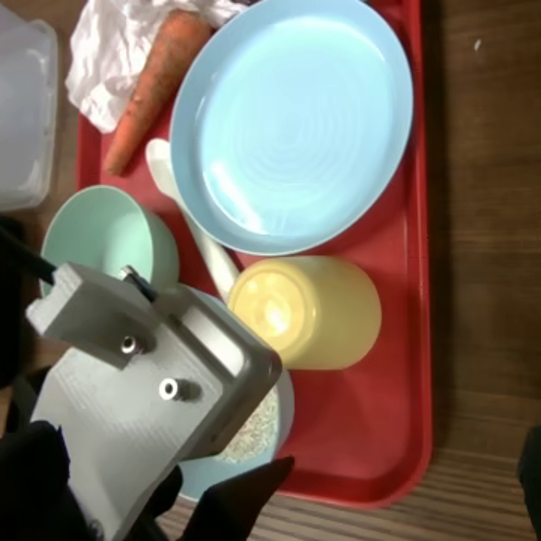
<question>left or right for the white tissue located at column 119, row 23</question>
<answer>Left.</answer>
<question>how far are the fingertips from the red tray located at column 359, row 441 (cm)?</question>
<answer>23.4 centimeters.</answer>
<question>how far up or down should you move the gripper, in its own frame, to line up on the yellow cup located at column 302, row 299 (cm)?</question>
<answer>4.4 centimeters down.</answer>
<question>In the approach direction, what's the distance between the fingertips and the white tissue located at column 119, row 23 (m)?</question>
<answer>0.374 meters.</answer>
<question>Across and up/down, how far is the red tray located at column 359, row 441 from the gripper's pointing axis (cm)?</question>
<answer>4.4 centimeters right, 15.8 centimeters down.</answer>
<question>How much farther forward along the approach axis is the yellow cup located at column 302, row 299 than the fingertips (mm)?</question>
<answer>144 millimeters.</answer>
